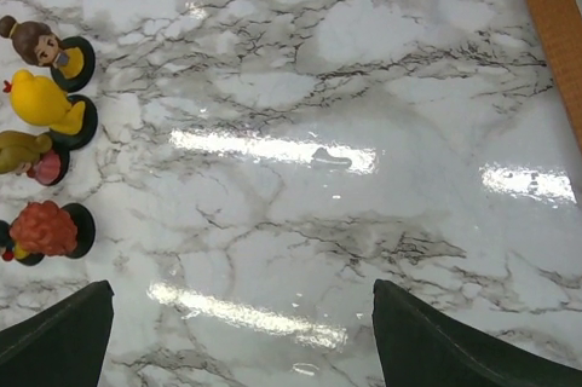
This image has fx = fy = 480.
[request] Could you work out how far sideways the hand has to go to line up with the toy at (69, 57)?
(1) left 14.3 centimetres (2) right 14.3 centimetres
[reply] 1
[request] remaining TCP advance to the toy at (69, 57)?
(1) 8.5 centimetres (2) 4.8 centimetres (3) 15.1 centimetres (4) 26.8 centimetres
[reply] 4
